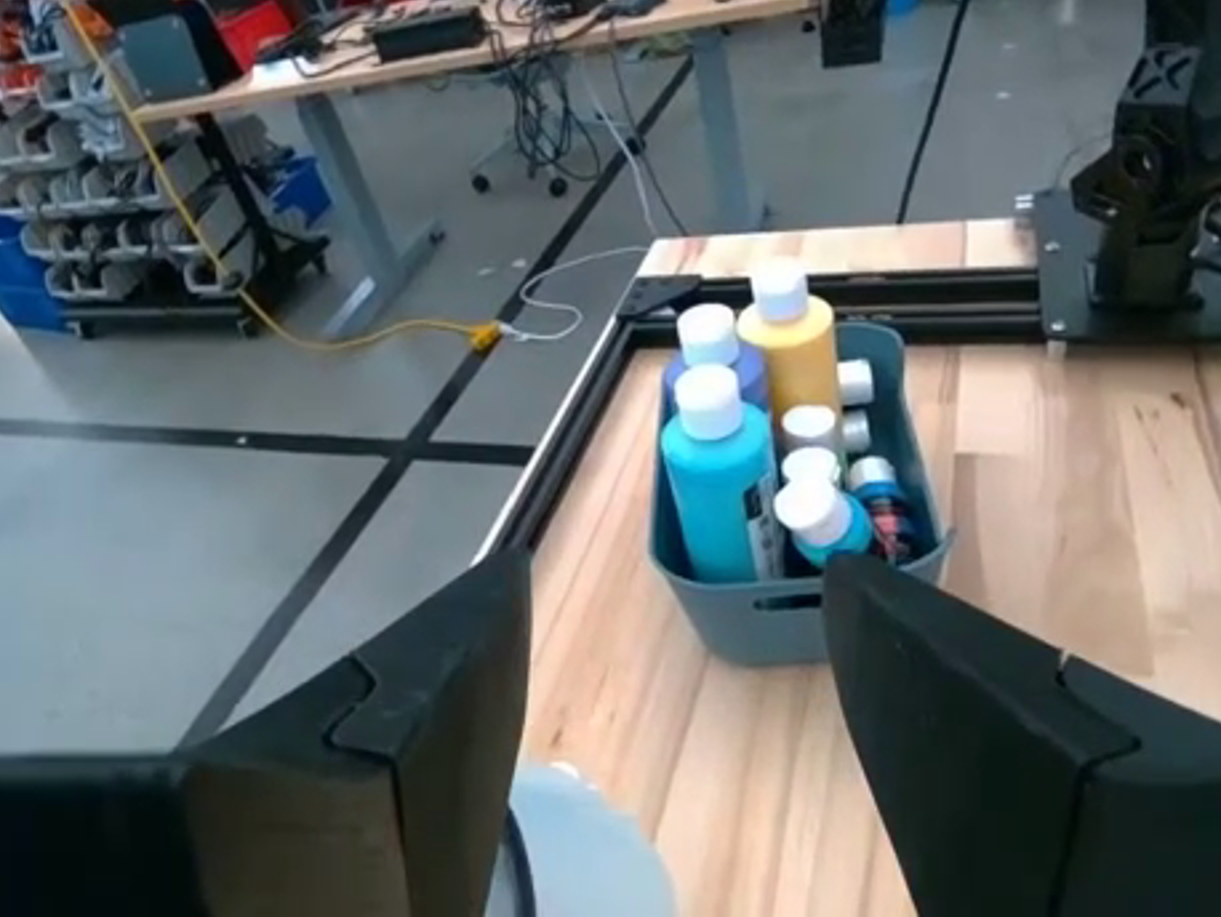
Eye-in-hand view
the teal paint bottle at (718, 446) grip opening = 46 mm
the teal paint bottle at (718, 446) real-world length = 103 mm
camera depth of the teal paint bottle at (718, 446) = 378 mm
